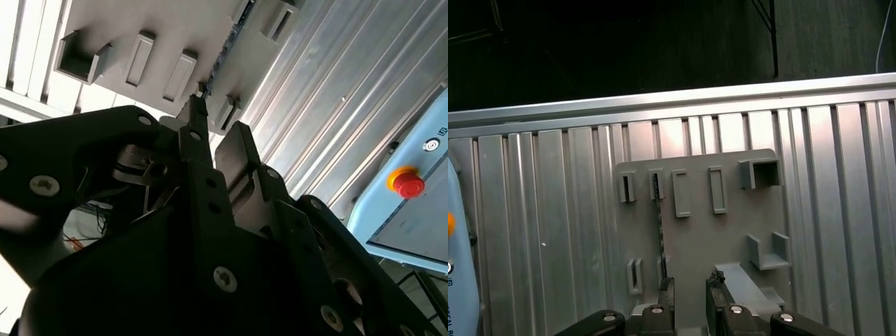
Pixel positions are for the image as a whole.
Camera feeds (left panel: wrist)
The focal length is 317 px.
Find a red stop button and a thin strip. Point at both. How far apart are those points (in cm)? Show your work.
Red stop button: at (408, 183), depth ≈ 34.9 cm
Thin strip: at (221, 58), depth ≈ 33.1 cm
Difference across the image ≈ 25.0 cm
Depth difference = 34.9 − 33.1 = 1.8 cm
Total distance = √(difference across the image² + depth difference²) = √(25.0² + 1.8²) = 25.1 cm
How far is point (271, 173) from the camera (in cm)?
12.8
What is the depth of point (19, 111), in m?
0.376
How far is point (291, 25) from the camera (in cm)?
32.0
